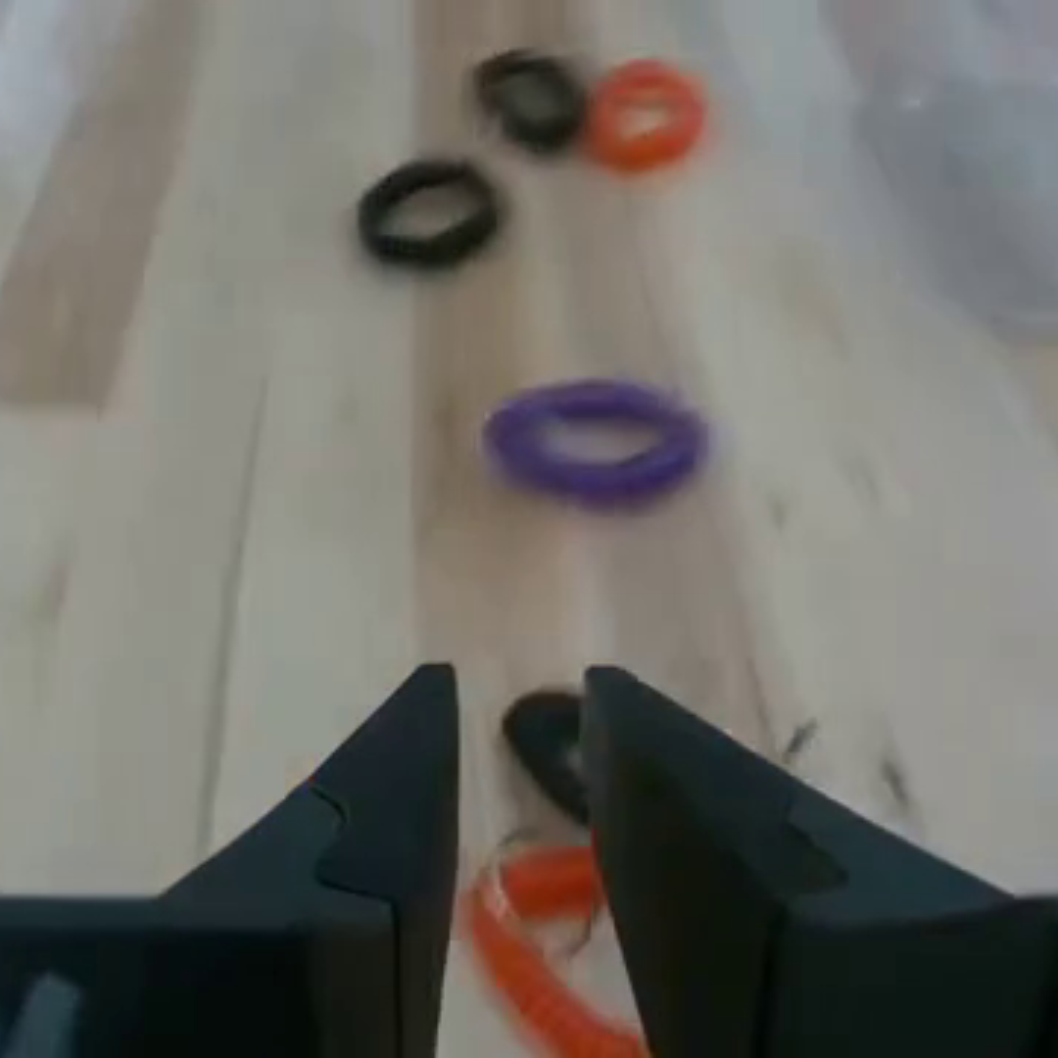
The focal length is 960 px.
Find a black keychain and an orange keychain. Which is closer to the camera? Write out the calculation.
Black keychain: pixel (421, 251), depth ≈ 30.4 cm
Orange keychain: pixel (645, 86), depth ≈ 35.5 cm
Comparison: 30.4 < 35.5
Closer to the camera: black keychain
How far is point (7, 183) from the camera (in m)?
0.34
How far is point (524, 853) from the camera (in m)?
0.20
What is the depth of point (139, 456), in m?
0.26
